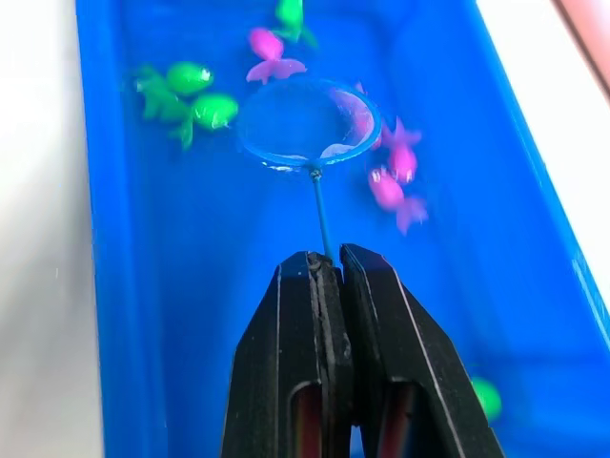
How far into the scene is the fish at 393,191, counting from the camera?
Answer:
roughly 7.9 inches
How do the spot at 342,255 and the spot at 72,262 compare, which is closer to the camera?
Answer:
the spot at 342,255
Going by depth from the camera, is the spot at 113,312 the nearer one relative to the spot at 156,110?
Answer:
yes
At what distance from the camera does the spot at 467,297 appear?
Answer:
roughly 8.0 inches
So is the spot at 50,268 further from the camera than 10 inches, would you say?
Answer:
no
How far does the camera sit from the spot at 56,322?
Answer:
roughly 6.0 inches
